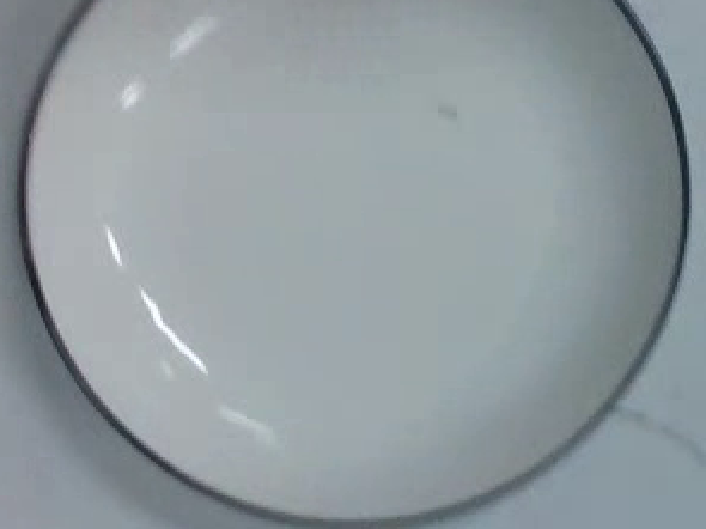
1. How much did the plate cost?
The photo can't show what the plate cost.
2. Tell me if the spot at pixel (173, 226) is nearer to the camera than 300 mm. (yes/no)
no
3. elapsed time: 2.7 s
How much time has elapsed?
The elapsed time is 2.7 s.
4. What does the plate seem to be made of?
Glazed ceramic
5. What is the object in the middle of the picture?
It is a white plate with a dark rim.
